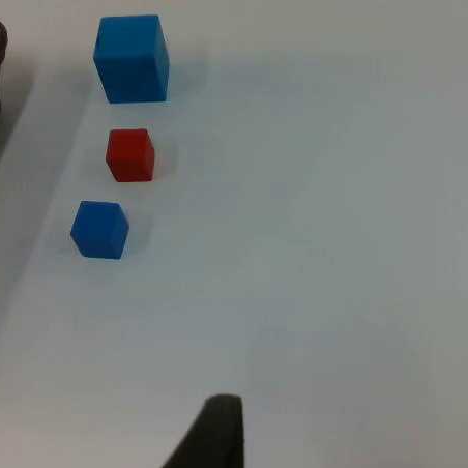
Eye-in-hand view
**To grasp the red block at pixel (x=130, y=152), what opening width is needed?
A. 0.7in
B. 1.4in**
B

